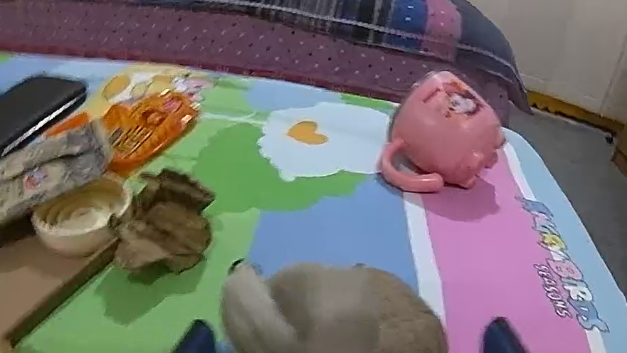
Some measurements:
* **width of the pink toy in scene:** 0.077 meters
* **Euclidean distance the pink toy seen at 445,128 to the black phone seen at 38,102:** 0.339 meters
